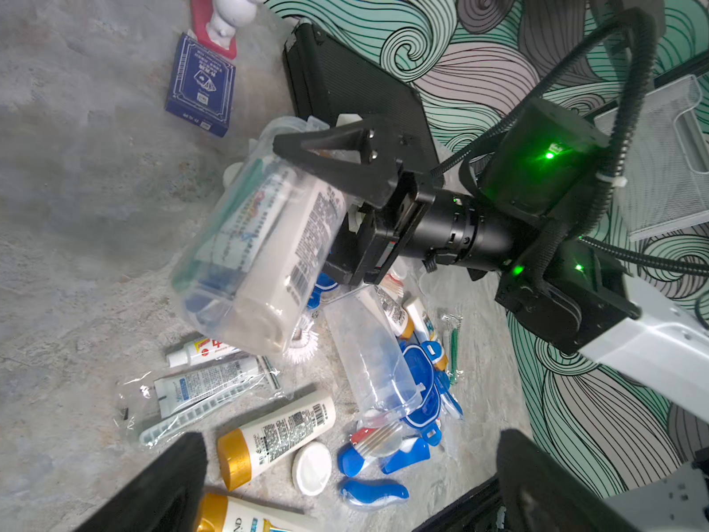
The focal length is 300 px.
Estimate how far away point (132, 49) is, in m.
0.30
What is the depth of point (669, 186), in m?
0.61
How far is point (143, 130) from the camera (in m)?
0.29
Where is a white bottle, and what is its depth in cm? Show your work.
Location: (272, 436)
Edge pixels: (220, 467), (333, 405)
Size in pixels = sqrt((333 - 220)**2 + (467 - 405)**2) = 129 px
Actual size ~ 12.0 cm
Depth = focal length * actual size / size in pixels = 300 * 12.0 / 129 = 27.9 cm
